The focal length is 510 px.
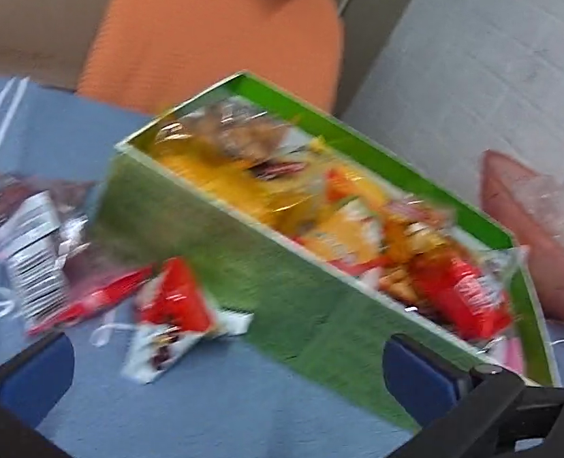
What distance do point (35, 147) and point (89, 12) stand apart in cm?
43.9

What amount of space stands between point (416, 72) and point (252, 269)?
0.85m

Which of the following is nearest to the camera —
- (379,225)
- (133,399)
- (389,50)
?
(133,399)

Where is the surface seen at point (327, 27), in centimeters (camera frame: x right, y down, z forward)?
(7.0, -29.1, 69.4)

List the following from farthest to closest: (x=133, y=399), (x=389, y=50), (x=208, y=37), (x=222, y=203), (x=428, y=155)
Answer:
1. (x=389, y=50)
2. (x=428, y=155)
3. (x=208, y=37)
4. (x=222, y=203)
5. (x=133, y=399)

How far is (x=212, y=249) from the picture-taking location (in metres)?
0.24

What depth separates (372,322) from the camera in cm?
23.6

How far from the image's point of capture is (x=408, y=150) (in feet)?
3.14

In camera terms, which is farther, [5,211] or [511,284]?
[511,284]

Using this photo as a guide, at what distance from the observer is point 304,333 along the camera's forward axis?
0.821 ft

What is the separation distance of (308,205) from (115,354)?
0.413ft

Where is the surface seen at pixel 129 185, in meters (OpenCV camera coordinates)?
(-0.073, -0.021, 0.235)

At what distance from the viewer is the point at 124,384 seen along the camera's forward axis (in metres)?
0.21

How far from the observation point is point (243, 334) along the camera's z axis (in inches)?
10.28

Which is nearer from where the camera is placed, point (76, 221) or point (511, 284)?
point (76, 221)

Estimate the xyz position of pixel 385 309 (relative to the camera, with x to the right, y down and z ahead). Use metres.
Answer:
(0.049, 0.037, 0.231)

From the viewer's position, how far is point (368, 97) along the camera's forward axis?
1.09m

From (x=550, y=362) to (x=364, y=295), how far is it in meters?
0.14

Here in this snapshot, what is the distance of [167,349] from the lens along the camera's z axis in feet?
0.69

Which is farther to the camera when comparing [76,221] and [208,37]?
[208,37]

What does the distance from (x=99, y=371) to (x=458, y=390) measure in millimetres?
159

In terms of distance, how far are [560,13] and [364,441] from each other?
73.9 centimetres

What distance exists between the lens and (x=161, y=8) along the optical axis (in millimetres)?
581
